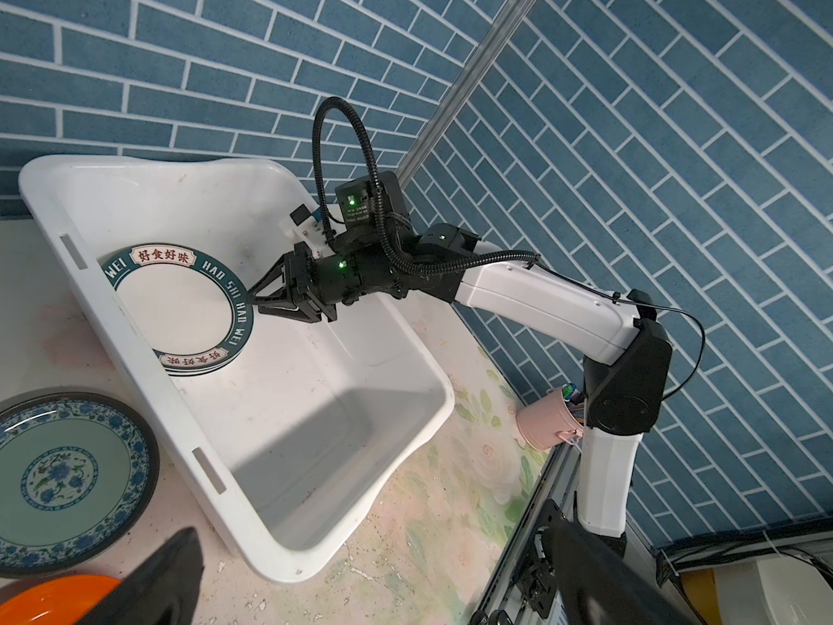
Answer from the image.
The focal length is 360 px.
Say whether the little teal plate at column 45, row 488 is less than 20 cm from the pincer tips. (yes/no) Answer: No
